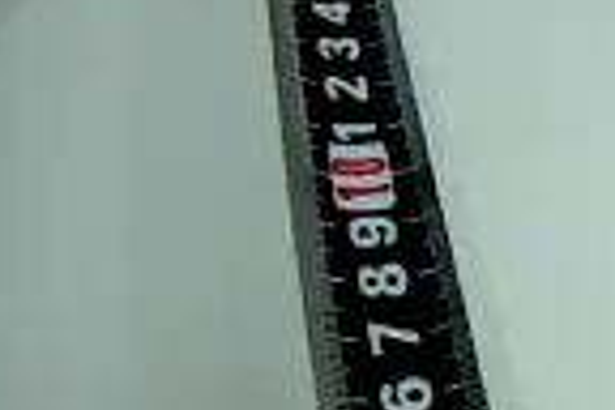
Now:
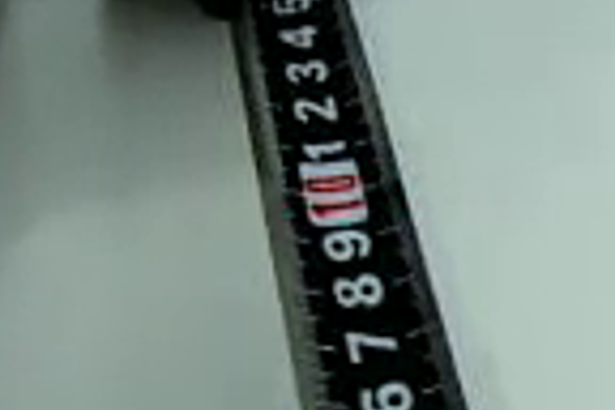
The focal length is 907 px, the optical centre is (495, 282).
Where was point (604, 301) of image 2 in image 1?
[534, 26]
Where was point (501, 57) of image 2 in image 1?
out of view
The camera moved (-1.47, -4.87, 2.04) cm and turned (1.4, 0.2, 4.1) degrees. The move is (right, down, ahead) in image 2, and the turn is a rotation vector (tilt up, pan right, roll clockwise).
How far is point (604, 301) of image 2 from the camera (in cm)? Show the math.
Match in image 1: (534, 26)
Lens distortion: too large to triangulate
Depth ≈ 15.0 cm
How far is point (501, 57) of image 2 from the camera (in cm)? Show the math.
Match in image 1: out of view, so can't triangulate
Depth ≈ 17.9 cm
